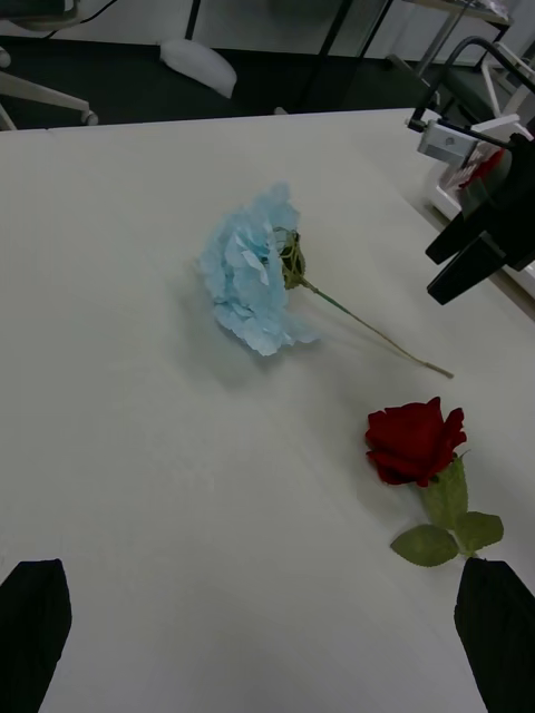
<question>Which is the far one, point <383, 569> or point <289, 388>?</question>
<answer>point <289, 388></answer>
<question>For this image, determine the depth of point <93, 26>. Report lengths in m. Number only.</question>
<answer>1.821</answer>
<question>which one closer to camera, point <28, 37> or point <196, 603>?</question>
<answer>point <196, 603></answer>
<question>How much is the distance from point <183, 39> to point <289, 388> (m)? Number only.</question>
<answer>2.315</answer>
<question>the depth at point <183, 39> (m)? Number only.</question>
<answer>2.070</answer>
